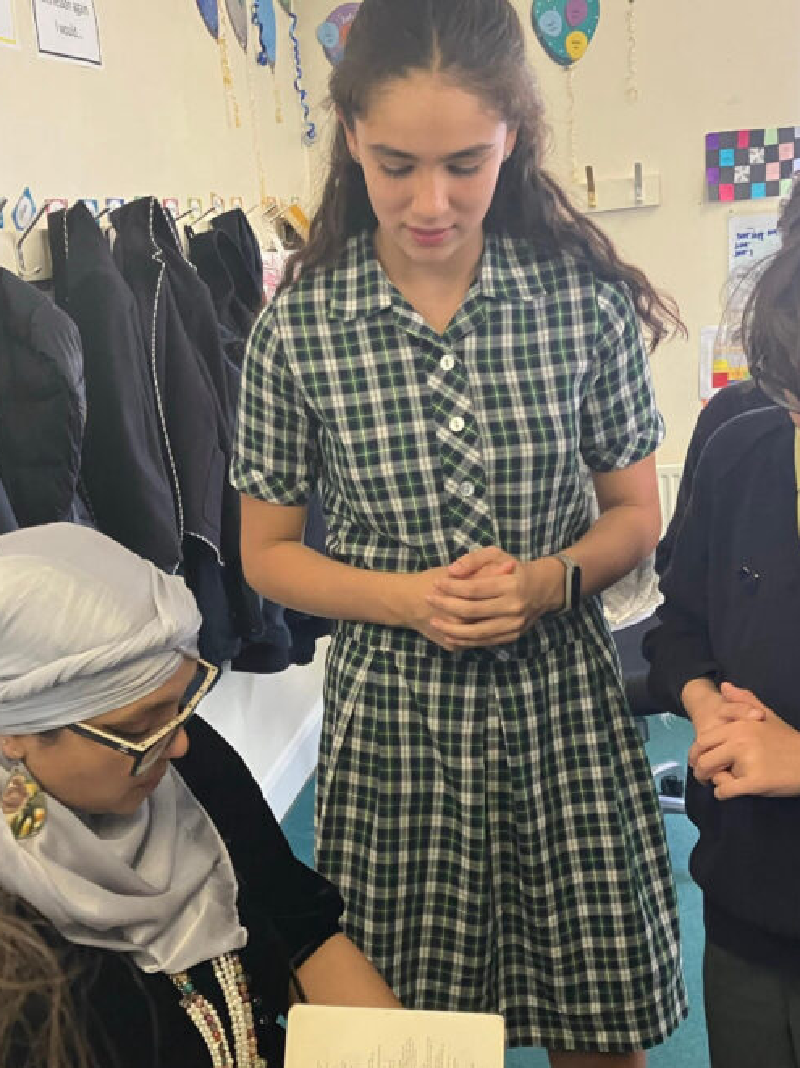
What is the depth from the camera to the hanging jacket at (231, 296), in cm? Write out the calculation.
Edges: (188, 234), (240, 365)
True size parallel to the image plane ~ 31.6 cm
Size in pixels = sqrt((240 - 188)**2 + (365 - 234)**2) = 141 px
Focal length ~ 1100 px
Depth = focal length * true size / size in pixels = 1100 * 31.6 / 141 = 246.5 cm
